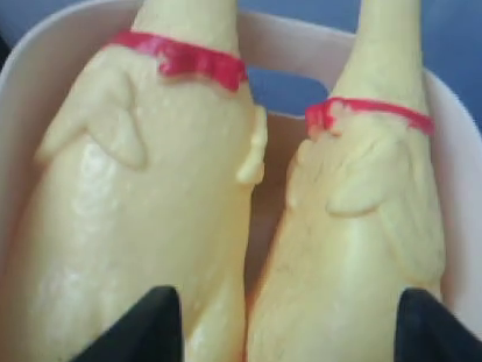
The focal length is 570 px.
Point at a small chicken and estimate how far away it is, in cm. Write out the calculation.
Pixel: (150, 154)
Opposite edges: (38, 151), (250, 211)
Span in the image = √((250 - 38)² + (211 - 151)²) = 220 px
Actual span ≈ 7.7 cm
Distance from the camera = focal length · actual span / span in the image = 570 · 7.7 / 220 = 19.9 cm
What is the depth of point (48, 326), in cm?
18.1
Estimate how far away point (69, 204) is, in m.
0.186
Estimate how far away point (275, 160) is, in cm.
28.6
